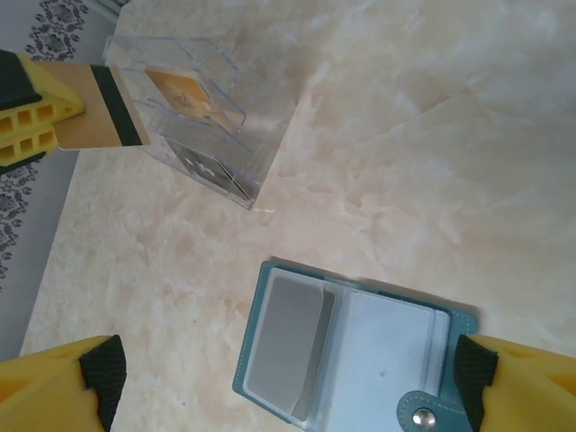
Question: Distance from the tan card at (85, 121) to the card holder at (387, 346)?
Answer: 0.23 metres.

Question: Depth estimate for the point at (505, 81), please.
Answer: 0.21 metres.

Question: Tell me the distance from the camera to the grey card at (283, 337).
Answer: 0.25 metres.

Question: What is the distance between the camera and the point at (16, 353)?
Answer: 0.63 metres.

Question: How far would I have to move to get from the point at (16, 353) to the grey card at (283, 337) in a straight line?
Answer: 0.64 metres.

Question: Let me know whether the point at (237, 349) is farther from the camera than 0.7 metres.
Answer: No.

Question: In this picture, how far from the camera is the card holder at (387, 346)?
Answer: 0.21 metres.

